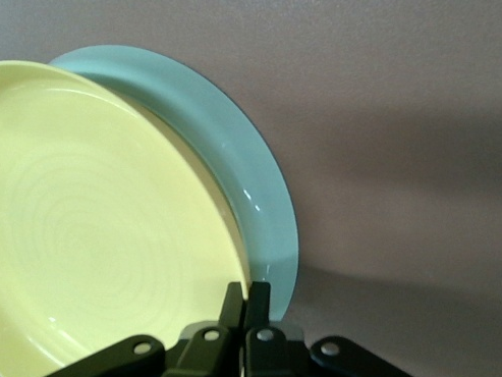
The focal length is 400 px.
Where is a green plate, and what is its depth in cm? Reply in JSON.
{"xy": [245, 164], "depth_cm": 17.3}
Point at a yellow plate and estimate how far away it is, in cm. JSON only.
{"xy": [82, 225], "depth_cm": 19.5}
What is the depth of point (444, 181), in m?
0.15
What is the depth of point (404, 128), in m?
0.15
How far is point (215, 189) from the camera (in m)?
0.16
